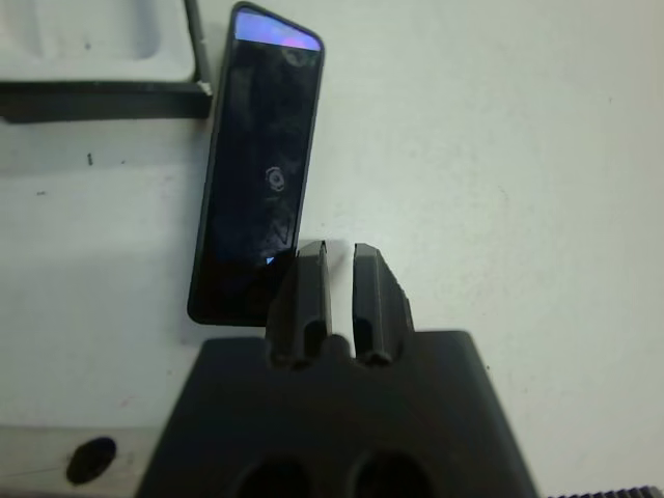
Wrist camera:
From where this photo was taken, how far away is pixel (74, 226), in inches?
3.4 in
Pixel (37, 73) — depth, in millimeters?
63 mm
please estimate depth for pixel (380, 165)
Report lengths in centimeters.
12.7 cm
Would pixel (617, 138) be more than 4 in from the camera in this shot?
yes
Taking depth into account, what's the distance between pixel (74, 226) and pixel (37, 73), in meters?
0.039 m
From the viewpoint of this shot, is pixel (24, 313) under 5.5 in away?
yes
